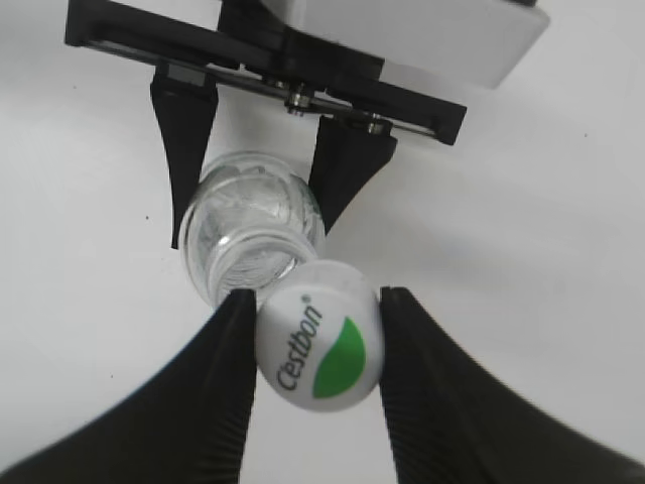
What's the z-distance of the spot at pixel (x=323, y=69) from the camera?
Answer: 182 millimeters
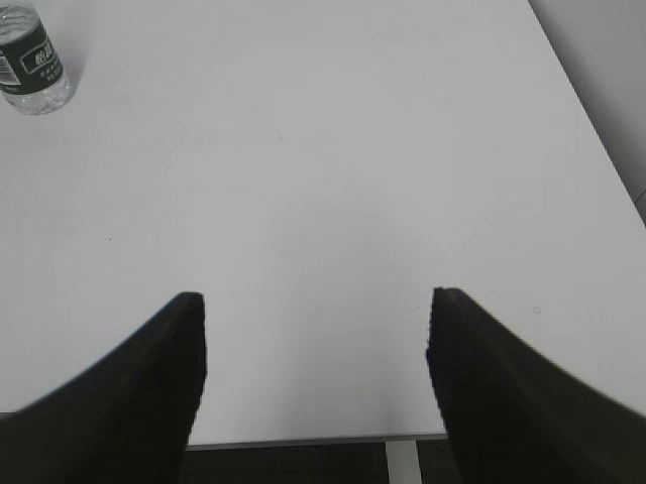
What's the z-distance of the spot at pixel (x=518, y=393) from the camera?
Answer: 75 millimeters
